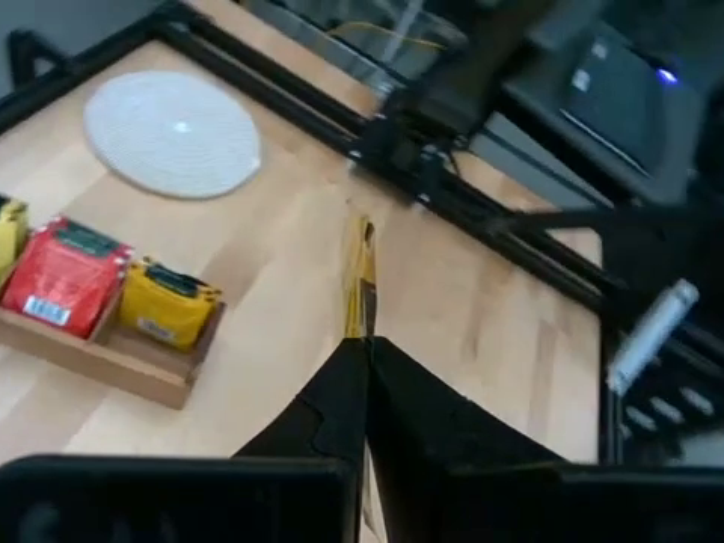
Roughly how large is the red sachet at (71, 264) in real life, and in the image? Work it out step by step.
Real span ≈ 7.7 cm
Edge pixels: (46, 321), (88, 227)
Span in the image = √((88 − 46)² + (321 − 227)²) = 103 px
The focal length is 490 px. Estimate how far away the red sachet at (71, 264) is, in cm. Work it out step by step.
Distance from the camera = focal length × real span / span in the image = 490 × 7.7 / 103 = 36.6 cm
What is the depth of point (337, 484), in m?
0.04
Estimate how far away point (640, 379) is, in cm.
67.6
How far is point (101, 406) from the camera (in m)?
0.38
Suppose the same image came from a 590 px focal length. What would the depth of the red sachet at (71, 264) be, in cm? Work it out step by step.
Distance from the camera = focal length × real span / span in the image = 590 × 7.7 / 103 = 44.1 cm
